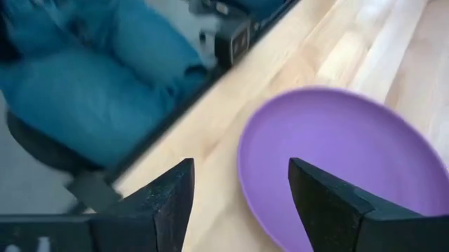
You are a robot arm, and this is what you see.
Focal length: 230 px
Measured left/right from the fingertips, the purple plate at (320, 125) sits 10.4 cm to the right.
Along the camera's viewing axis, the purple plate is 26.5 cm out.
